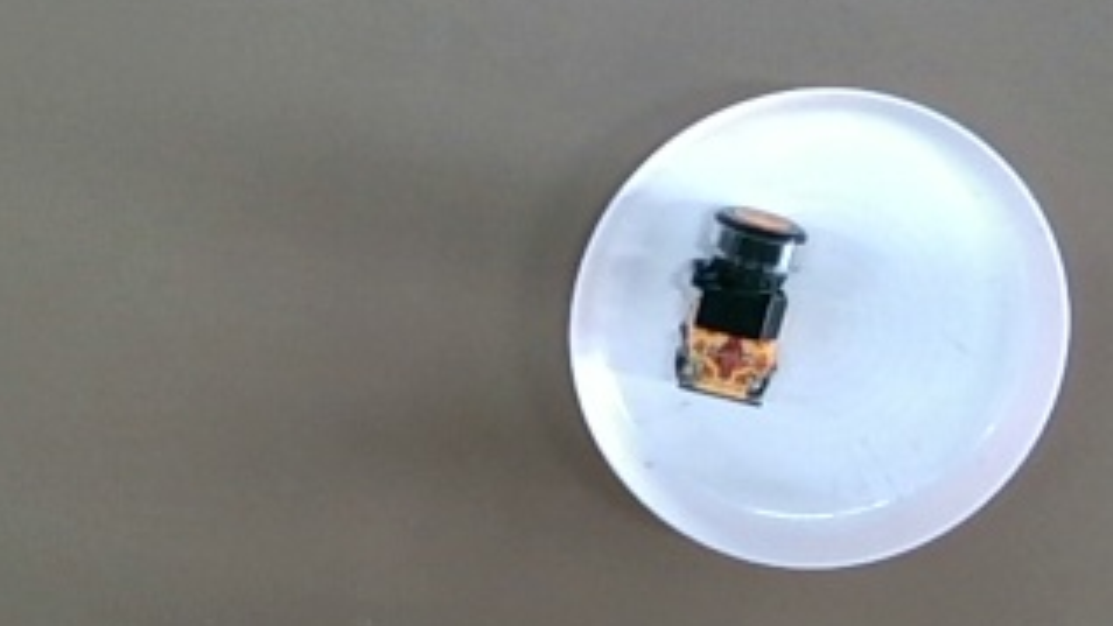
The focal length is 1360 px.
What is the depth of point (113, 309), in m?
0.527
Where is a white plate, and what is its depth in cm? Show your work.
Location: (925, 326)
Opposite edges: (644, 503), (992, 154)
Apparent span = √((992 - 644)² + (503 - 154)²) = 493 px
True span ≈ 18.4 cm
Distance = focal length × true span / apparent span = 1360 × 18.4 / 493 = 50.8 cm
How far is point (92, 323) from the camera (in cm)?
52.9
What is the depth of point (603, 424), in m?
0.516
